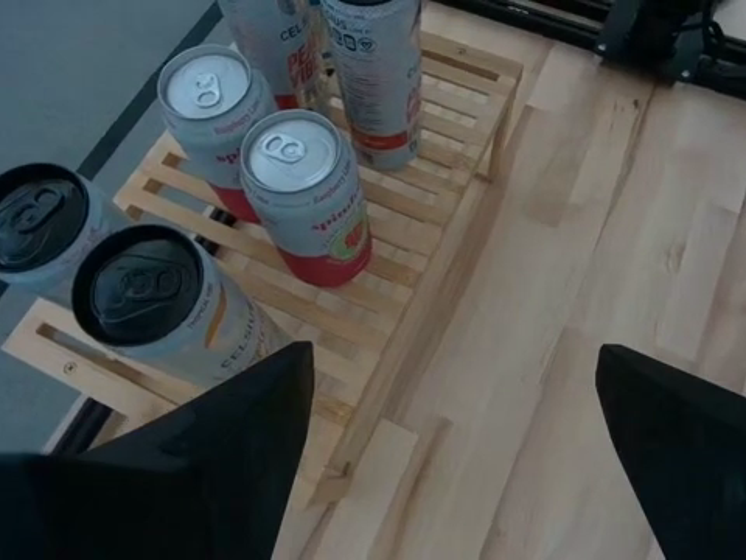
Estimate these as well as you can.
The gripper should point straight at the can seen at x=297, y=164. How far must it move in each in-plane direction?
A: 7.5cm left, then 2.4cm down B: 7.5cm right, then 2.4cm up C: 7.5cm right, then 2.4cm down D: 7.5cm left, then 2.4cm up
Answer: D
How much approach distance remains between the fingertips and the can seen at x=297, y=164?
A: 17.4cm B: 8.8cm
Answer: A
